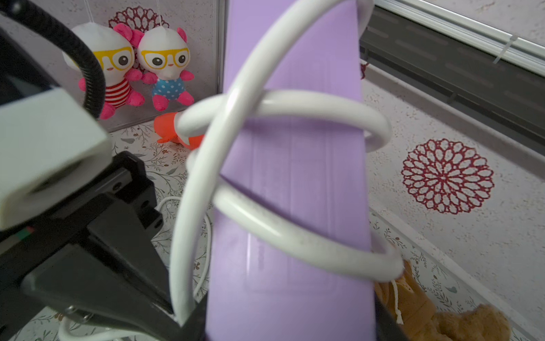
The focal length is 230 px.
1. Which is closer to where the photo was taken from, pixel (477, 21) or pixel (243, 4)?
pixel (243, 4)
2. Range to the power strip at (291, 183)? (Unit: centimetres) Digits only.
7.7
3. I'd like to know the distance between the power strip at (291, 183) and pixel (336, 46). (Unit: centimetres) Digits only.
5.0
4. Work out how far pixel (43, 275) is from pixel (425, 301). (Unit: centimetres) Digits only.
48.7
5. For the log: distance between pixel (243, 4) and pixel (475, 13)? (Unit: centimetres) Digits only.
47.8
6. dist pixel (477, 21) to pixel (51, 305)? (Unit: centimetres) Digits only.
58.0
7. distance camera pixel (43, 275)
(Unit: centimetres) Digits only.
12.4
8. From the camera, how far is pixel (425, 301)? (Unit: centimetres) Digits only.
38.5
